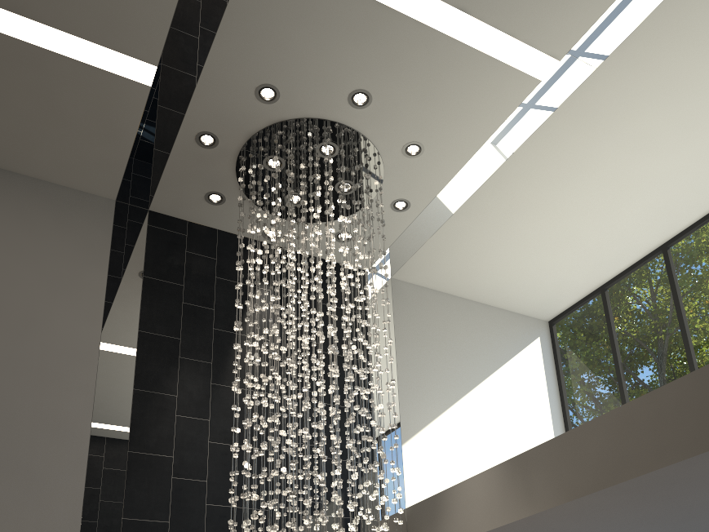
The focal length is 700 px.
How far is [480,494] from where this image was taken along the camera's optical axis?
5.54 metres

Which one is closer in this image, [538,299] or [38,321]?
[38,321]

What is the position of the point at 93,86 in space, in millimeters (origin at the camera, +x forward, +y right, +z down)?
(5770, -1951, -1296)

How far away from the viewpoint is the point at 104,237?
21.4 ft

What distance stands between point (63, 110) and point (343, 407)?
342cm

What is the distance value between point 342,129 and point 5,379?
333 centimetres

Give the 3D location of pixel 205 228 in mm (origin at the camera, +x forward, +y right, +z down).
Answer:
(7128, -1446, -341)

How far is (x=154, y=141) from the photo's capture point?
6.24m

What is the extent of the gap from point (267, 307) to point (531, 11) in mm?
2758

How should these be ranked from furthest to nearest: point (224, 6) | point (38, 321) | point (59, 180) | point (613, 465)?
point (59, 180) → point (38, 321) → point (224, 6) → point (613, 465)

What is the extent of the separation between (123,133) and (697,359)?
5611 mm

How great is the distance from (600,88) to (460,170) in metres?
1.30

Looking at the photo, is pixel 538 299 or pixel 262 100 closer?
pixel 262 100

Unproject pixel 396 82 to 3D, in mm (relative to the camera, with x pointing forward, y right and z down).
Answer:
(5820, 327, -1352)

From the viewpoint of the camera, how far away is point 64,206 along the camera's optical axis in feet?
21.4

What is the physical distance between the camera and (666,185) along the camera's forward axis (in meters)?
6.88

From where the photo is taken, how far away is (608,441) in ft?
14.8

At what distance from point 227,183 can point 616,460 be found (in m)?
4.13

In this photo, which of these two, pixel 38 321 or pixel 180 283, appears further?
pixel 180 283

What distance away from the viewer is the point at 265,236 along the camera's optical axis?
7312 millimetres

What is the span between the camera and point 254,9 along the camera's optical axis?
17.4 feet

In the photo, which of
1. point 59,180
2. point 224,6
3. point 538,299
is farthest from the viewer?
point 538,299

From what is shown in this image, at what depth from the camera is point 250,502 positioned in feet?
19.0
